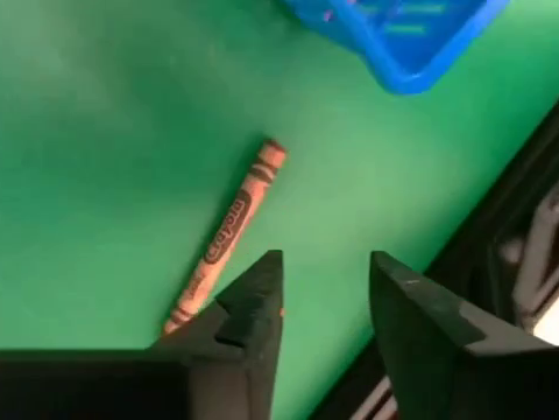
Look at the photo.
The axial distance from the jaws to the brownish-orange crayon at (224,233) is 1.1 inches.
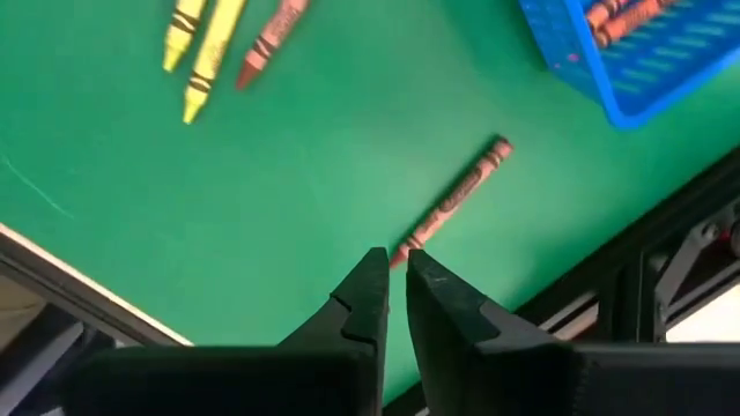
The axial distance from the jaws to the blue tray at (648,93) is 1.9 inches.
